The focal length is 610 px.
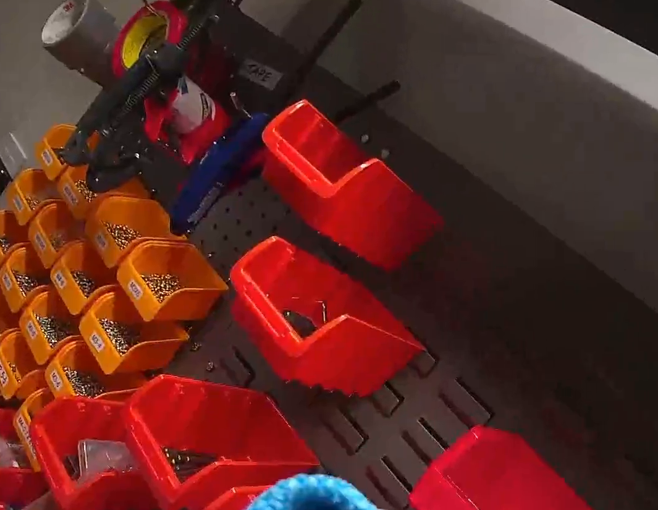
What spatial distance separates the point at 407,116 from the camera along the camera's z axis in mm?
795

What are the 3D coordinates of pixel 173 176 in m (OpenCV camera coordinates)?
(-0.207, -0.107, 0.821)

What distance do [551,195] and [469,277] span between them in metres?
0.180

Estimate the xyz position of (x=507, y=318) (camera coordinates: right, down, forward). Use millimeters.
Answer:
(157, 52, 522)

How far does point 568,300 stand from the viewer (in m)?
0.501

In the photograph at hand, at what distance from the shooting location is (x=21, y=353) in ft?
2.552

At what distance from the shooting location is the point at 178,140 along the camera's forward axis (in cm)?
72.8

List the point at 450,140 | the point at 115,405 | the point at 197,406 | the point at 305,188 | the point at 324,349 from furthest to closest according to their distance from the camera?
the point at 450,140 > the point at 115,405 > the point at 197,406 > the point at 305,188 > the point at 324,349

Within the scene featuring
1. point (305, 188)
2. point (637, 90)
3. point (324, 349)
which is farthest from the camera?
point (637, 90)

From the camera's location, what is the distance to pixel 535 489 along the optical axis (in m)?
0.450

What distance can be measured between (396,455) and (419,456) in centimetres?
2.2

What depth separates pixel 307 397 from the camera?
1.966 feet

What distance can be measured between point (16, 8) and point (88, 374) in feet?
4.147

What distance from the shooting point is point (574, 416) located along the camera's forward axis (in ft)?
1.520

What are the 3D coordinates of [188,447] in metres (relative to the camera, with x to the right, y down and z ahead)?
(-0.137, 0.179, 0.556)

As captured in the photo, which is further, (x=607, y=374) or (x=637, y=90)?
(x=637, y=90)

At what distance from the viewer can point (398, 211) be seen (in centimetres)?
52.2

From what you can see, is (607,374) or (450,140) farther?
(450,140)

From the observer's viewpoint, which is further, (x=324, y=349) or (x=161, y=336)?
(x=161, y=336)

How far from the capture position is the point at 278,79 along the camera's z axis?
0.773m

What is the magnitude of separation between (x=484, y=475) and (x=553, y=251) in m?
0.211

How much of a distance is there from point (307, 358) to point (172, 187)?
44.4cm

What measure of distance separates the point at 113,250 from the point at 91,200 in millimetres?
114
